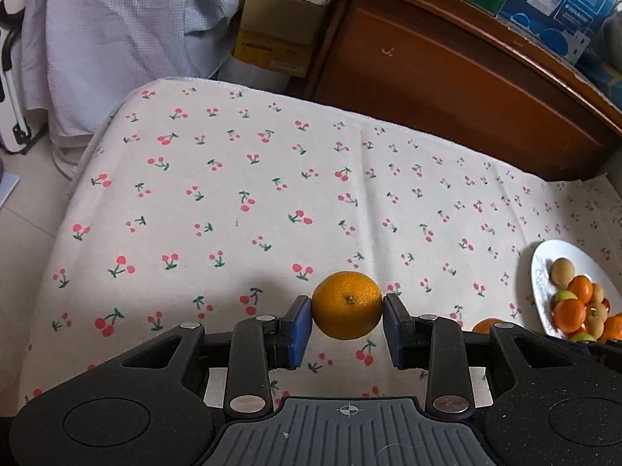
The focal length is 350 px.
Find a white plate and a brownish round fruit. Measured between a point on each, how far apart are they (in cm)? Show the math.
White plate: pixel (549, 251), depth: about 33.9 cm
Brownish round fruit: pixel (348, 301), depth: about 14.2 cm
Offset across the image: about 22.0 cm
Depth offset = 33.9 - 14.2 = 19.7 cm
Straight-line distance = sqrt(offset across the image^2 + depth offset^2) = sqrt(22.0^2 + 19.7^2) = 29.5 cm
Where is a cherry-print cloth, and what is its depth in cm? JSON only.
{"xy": [216, 201], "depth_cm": 23.2}
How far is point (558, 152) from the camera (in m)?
0.439
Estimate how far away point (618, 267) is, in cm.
36.1
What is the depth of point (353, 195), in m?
0.288
